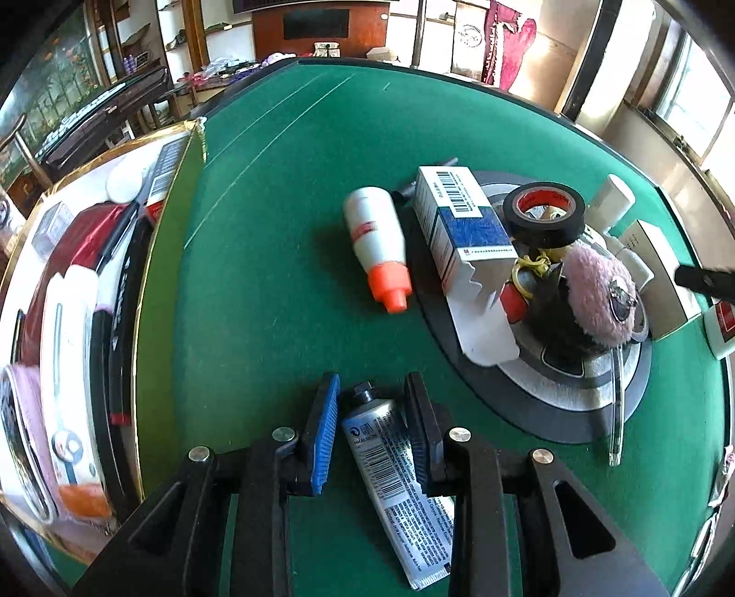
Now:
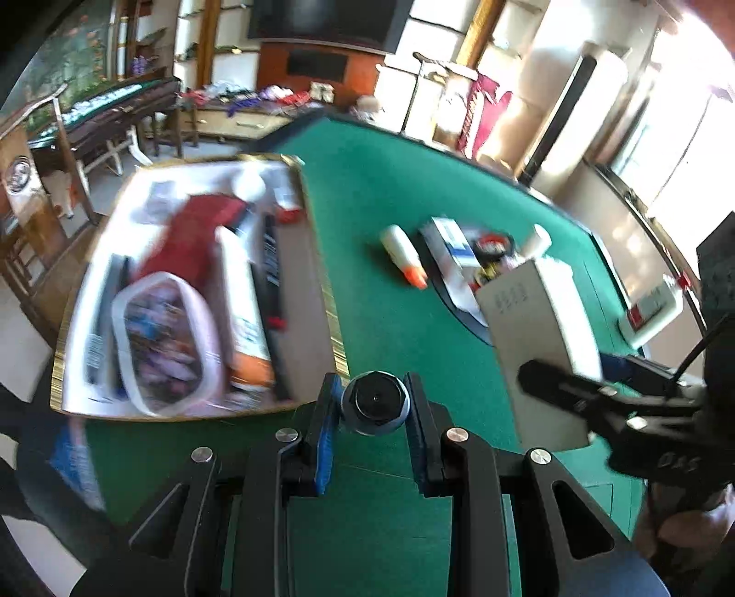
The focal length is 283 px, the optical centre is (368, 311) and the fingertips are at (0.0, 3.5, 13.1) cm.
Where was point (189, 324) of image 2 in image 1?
[21, 434]
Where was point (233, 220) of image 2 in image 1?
[102, 243]
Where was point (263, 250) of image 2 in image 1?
[119, 284]
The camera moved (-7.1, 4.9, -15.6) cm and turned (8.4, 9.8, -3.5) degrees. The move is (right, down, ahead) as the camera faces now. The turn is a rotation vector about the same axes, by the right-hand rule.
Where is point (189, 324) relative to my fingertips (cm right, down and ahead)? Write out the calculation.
In image 1: (21, 434)
Lens distortion: too large to triangulate
Depth ~ 15.9 cm
Right of the camera ~ -11.7 cm
Down from the camera ~ 0.9 cm
Offset = (right, down, depth) - fingertips = (-11.7, 0.9, 15.9) - (0.0, 3.5, 13.1) = (-11.7, -2.6, 2.8) cm
Between the fingers? no
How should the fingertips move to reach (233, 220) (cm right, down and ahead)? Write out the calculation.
In image 1: (102, 243)
Lens distortion: too large to triangulate
Depth ~ 26.1 cm
Right of the camera ~ -14.1 cm
Down from the camera ~ -9.5 cm
Offset = (right, down, depth) - fingertips = (-14.1, -9.5, 26.1) - (0.0, 3.5, 13.1) = (-14.1, -13.0, 13.0) cm
Between the fingers? no
